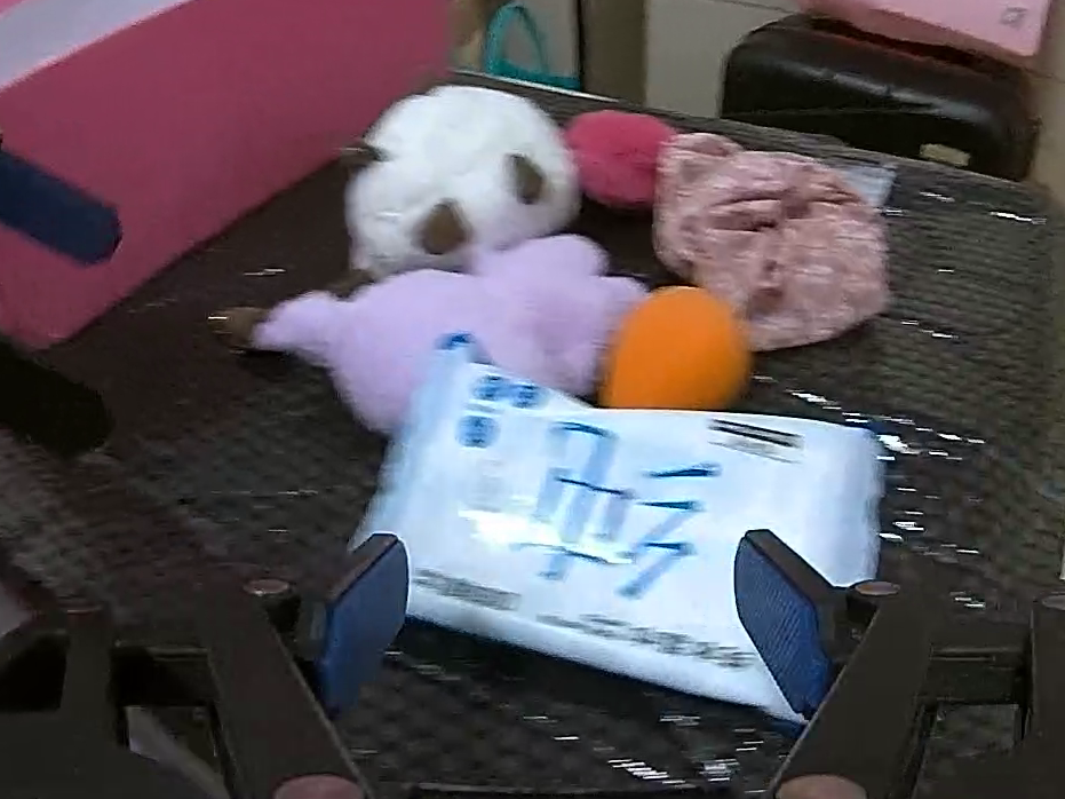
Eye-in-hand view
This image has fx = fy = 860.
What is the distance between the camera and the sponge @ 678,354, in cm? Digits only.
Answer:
24.0
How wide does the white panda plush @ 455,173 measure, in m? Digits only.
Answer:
0.080
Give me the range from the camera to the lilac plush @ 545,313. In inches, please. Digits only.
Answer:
10.4
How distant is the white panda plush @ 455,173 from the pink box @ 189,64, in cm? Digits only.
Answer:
13.7
